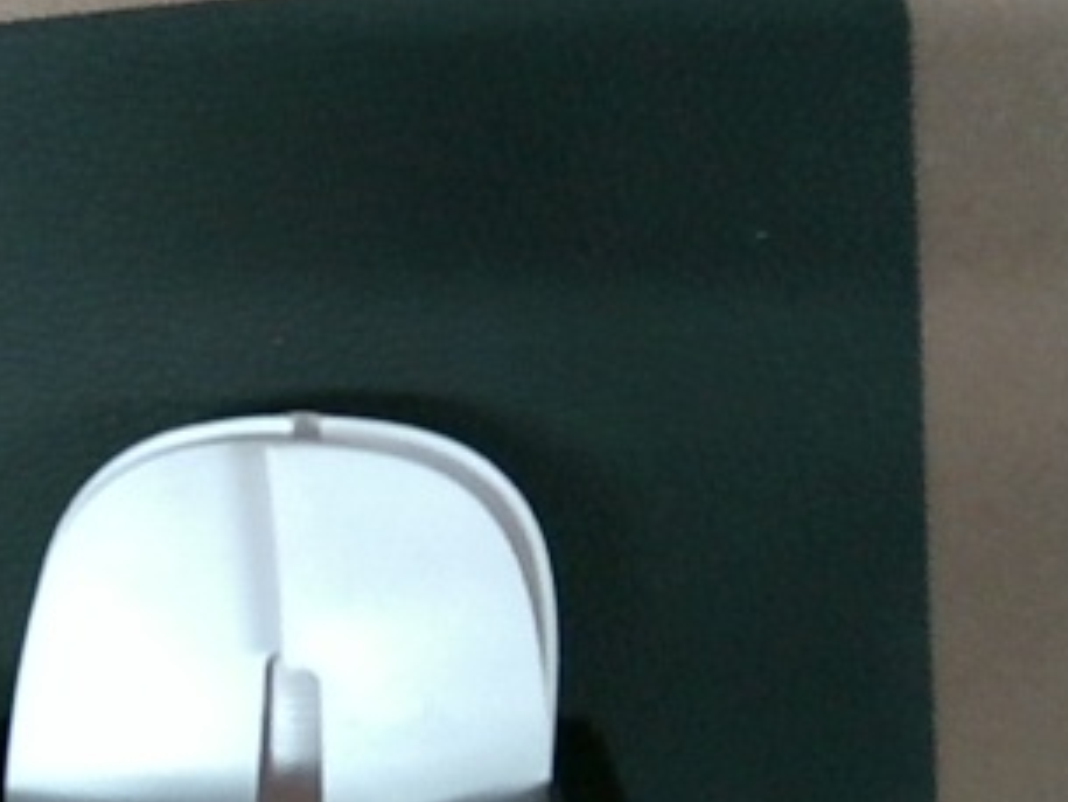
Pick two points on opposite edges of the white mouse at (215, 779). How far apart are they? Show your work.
Actual size ≈ 5.6 cm
Opposite edges: (8, 777), (547, 783)
Apparent size = √((547 − 8)² + (783 − 777)²) = 539 px
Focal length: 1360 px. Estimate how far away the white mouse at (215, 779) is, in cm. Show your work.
Depth = focal length × actual size ÷ apparent size = 1360 × 5.6 ÷ 539 = 14.1 cm
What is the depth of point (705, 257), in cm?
15.7
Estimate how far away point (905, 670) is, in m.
0.165
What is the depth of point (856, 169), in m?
0.155
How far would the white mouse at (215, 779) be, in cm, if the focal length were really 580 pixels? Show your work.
Depth = focal length × actual size ÷ apparent size = 580 × 5.6 ÷ 539 = 6.0 cm
